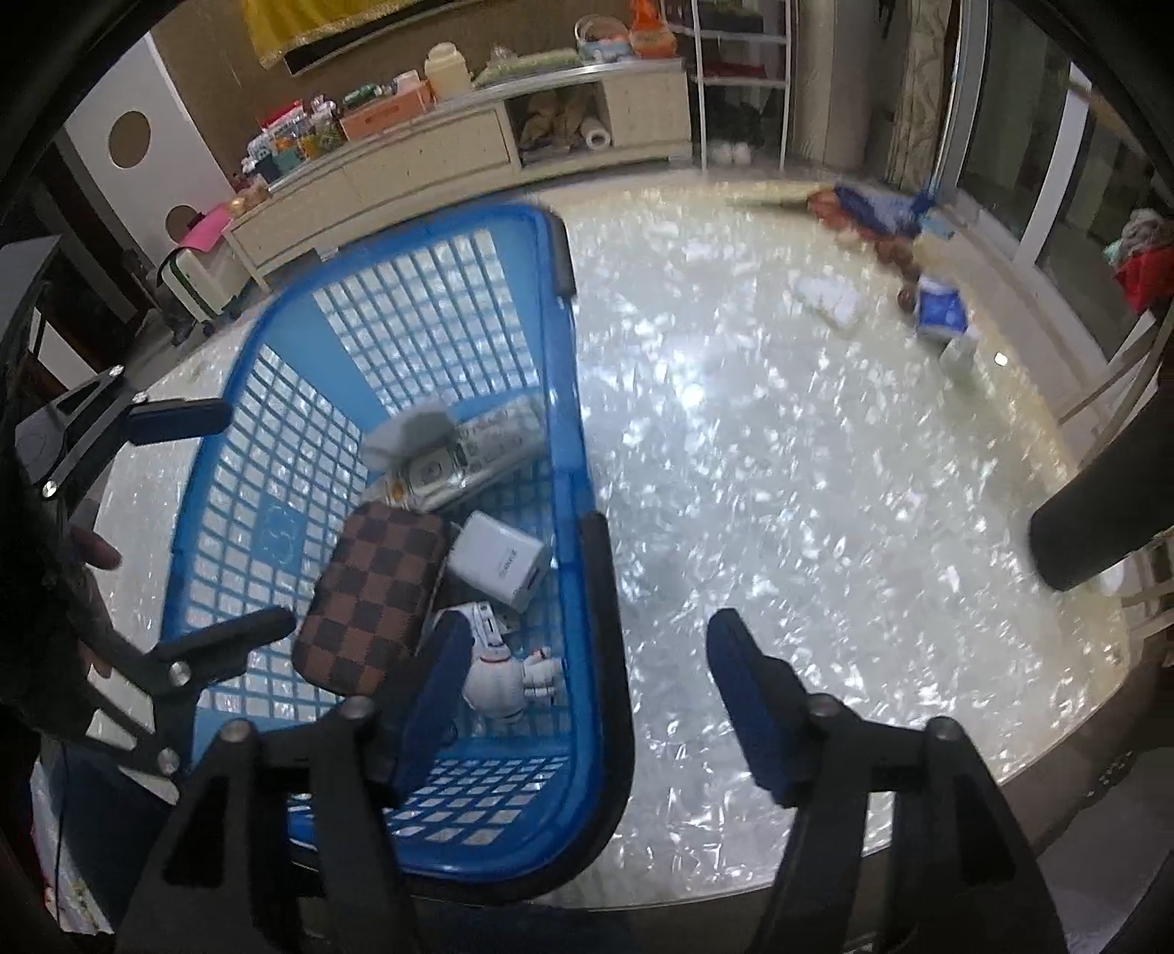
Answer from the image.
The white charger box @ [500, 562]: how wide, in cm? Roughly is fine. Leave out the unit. 5
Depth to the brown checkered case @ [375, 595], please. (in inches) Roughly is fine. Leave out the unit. 8
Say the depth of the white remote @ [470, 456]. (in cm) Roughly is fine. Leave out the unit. 25
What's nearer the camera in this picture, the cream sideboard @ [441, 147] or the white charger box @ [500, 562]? white charger box
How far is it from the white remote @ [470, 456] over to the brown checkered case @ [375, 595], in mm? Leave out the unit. 98
